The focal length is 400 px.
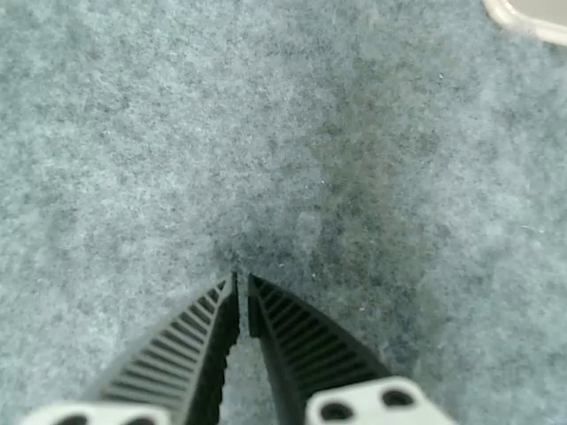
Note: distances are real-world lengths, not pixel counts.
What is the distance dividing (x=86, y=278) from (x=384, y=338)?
0.117m

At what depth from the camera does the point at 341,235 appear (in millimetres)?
158

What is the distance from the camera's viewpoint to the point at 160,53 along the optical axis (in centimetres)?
16.2

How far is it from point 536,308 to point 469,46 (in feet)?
0.352

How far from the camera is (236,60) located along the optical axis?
163mm

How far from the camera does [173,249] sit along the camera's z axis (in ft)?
0.515

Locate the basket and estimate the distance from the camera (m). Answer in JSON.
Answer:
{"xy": [532, 17], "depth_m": 0.159}

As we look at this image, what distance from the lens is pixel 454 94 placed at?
0.162 m

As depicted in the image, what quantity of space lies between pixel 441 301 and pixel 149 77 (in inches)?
5.71

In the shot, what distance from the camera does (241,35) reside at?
0.163 meters

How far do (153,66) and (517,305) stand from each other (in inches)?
6.74

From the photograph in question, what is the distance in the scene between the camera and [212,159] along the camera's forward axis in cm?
16.0

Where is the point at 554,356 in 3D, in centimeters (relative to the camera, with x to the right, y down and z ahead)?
(10.9, 5.8, 15.6)

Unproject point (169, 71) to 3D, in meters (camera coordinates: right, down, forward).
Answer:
(-0.042, -0.055, 0.162)

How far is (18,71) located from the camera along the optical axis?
160 mm
